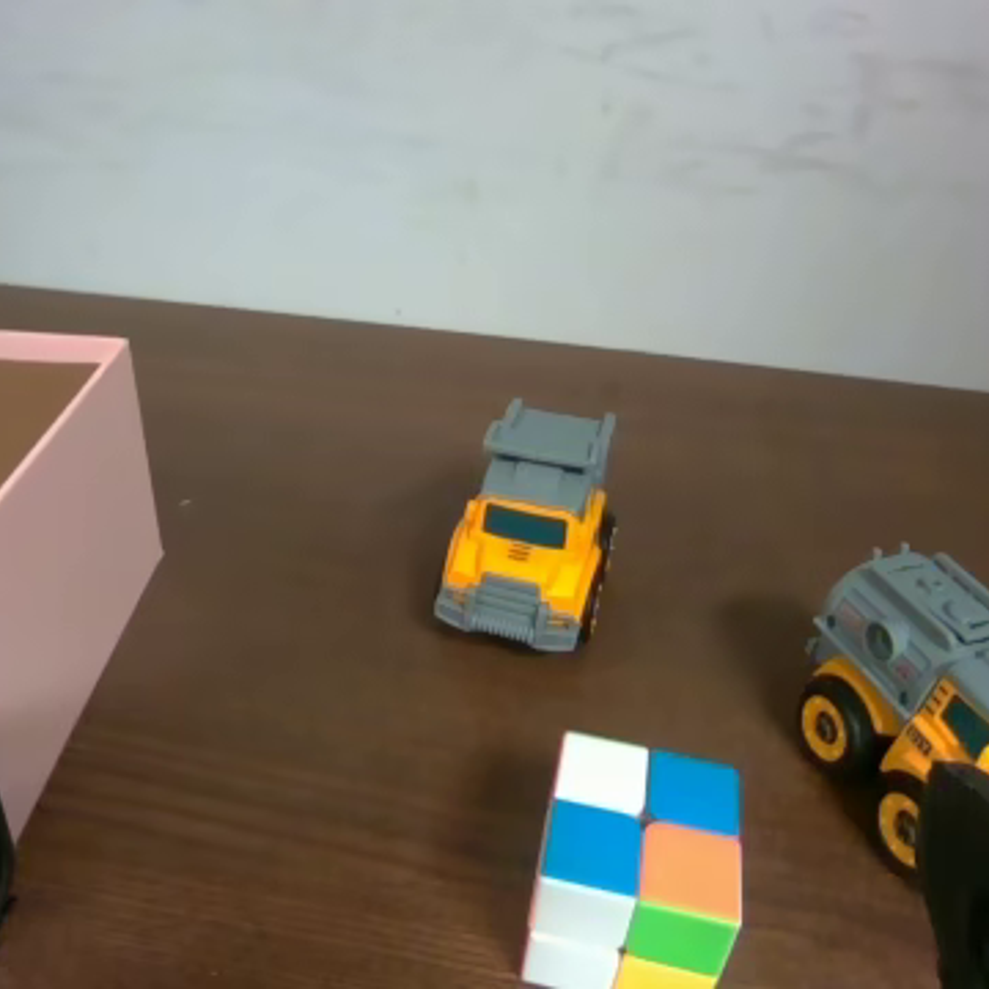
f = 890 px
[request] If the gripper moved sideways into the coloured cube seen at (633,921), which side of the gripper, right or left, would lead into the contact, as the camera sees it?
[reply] right
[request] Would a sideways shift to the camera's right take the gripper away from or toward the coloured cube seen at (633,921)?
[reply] toward
